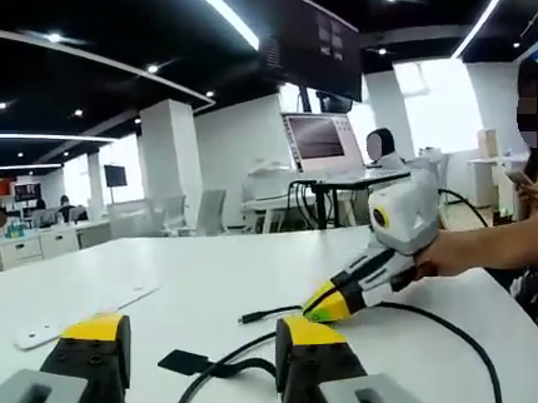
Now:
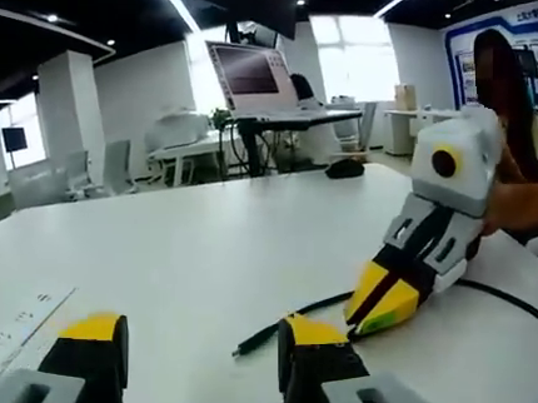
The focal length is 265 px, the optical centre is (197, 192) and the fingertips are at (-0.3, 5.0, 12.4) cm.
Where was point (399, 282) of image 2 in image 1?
[336, 293]
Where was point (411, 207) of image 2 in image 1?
[370, 247]
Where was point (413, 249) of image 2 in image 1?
[357, 275]
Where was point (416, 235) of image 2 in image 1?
[364, 266]
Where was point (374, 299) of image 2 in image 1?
[316, 303]
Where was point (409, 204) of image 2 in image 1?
[370, 246]
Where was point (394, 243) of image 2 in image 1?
[348, 270]
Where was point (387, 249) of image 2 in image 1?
[341, 274]
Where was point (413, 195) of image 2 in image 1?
[375, 240]
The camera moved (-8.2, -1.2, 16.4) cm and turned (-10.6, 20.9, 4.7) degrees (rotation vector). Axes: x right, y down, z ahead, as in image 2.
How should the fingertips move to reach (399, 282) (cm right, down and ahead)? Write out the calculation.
Same point in image 1: (336, 293)
Lens distortion: too large to triangulate
Estimated depth ~ 13.7 cm
Right of the camera ~ 14.1 cm
Down from the camera ~ 6.3 cm
From the fingertips = (right, down, depth) - fingertips = (14.1, 6.3, 13.7) - (-0.3, 5.0, 12.4) = (14.4, 1.3, 1.3) cm
Is that point where the fingertips would close? no
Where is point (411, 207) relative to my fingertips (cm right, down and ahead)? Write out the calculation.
Same point in image 1: (370, 247)
Lens distortion: too large to triangulate
Estimated depth ~ 17.7 cm
Right of the camera ~ 18.8 cm
Down from the camera ~ 1.3 cm
From the fingertips = (right, down, depth) - fingertips = (18.8, 1.3, 17.7) - (-0.3, 5.0, 12.4) = (19.1, -3.7, 5.3) cm
Is that point where the fingertips would close? no
